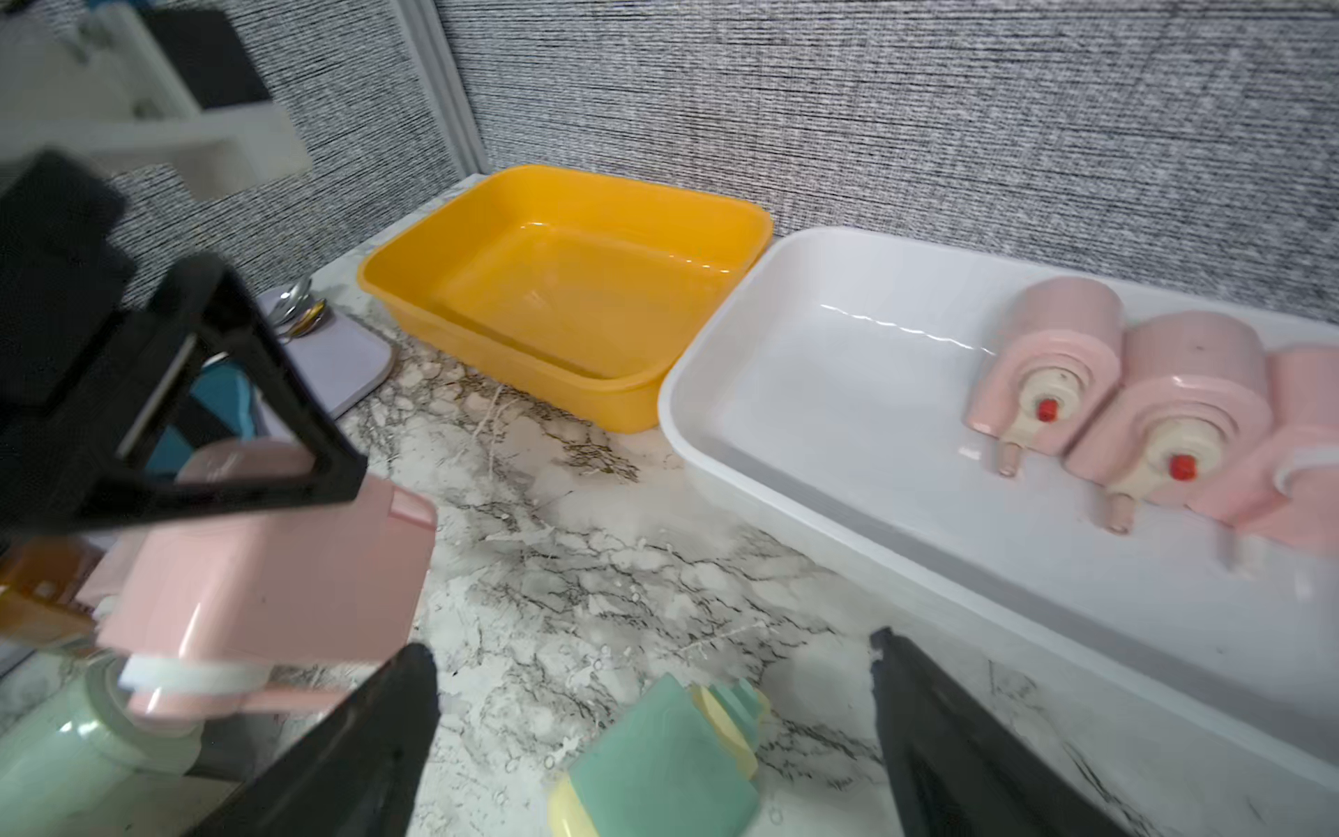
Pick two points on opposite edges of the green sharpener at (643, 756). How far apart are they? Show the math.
Actual size ≈ 6.6 cm
Edge pixels: (577, 756), (755, 756)
Size in pixels = 755 - 577 = 178 px
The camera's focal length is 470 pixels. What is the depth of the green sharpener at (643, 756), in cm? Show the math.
Depth = focal length * actual size / size in pixels = 470 * 6.6 / 178 = 17.4 cm
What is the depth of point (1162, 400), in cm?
23.5
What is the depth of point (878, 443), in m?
0.329
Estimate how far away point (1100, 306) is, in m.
0.263
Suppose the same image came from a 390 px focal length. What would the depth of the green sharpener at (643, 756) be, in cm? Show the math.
Depth = focal length * actual size / size in pixels = 390 * 6.6 / 178 = 14.5 cm
